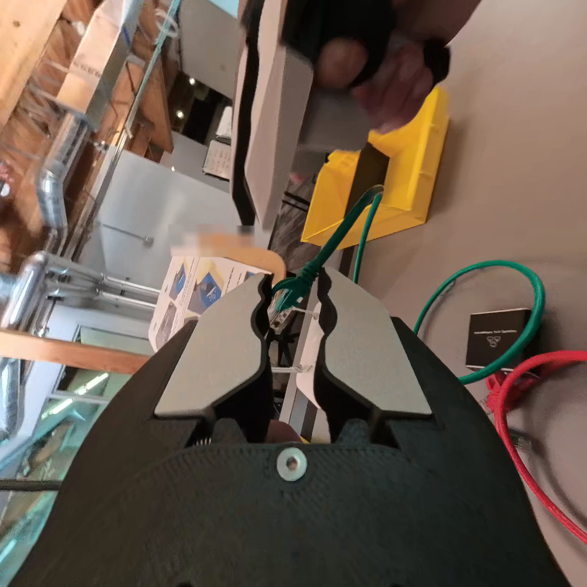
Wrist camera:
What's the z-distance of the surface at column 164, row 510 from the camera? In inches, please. about 1.7 in
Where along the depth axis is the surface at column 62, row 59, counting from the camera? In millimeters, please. about 3157 mm
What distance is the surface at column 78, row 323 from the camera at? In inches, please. about 129.9 in
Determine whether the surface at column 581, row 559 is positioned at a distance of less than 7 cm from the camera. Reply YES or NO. NO
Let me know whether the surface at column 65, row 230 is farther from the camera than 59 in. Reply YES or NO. YES
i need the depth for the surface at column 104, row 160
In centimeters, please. about 394.2 cm
